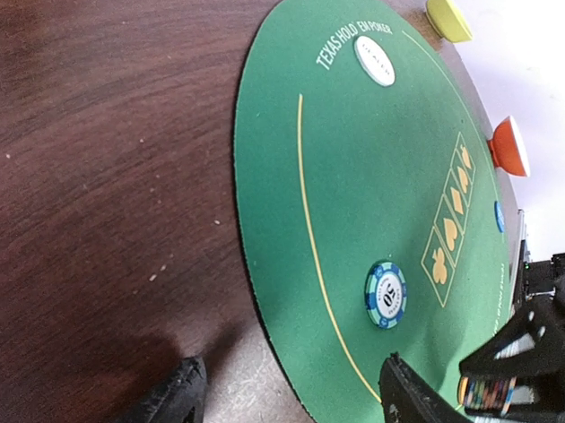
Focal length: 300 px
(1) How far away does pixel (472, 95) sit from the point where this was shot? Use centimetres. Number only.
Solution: 45.3
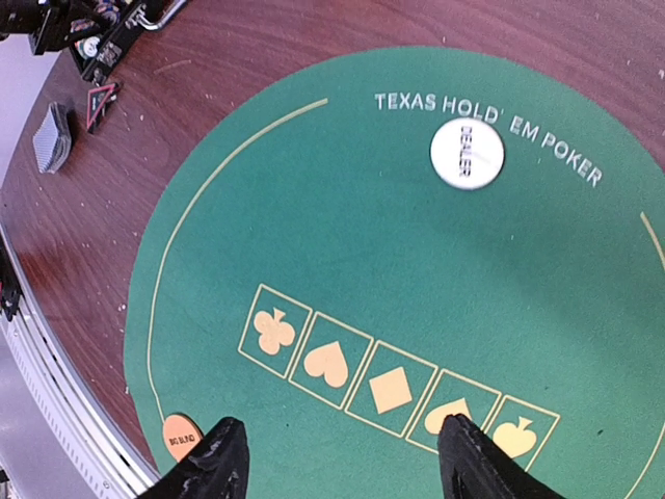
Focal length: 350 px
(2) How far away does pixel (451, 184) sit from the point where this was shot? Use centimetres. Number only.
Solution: 21.2
